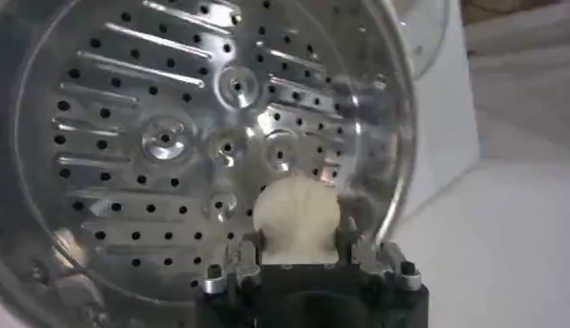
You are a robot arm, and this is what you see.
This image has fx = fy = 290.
The direct distance between the surface at <270, 22> and the surface at <465, 269> works out to 45 centimetres.
Ranking the surface at <465, 269> and the surface at <343, 70> by depth, the farther comes out as the surface at <465, 269>.
Measured point to point, the surface at <343, 70> and the surface at <546, 229> are 44 centimetres apart.
Between the surface at <374, 160> and the surface at <546, 229>, the one that lies farther from the camera is the surface at <546, 229>.
Comparing how far the surface at <270, 22> and the surface at <427, 259> are from the camera, the nearer is the surface at <270, 22>.
From the surface at <538, 93> to the surface at <374, 160> it is 87 centimetres.
The depth of the surface at <538, 93> is 83 centimetres.
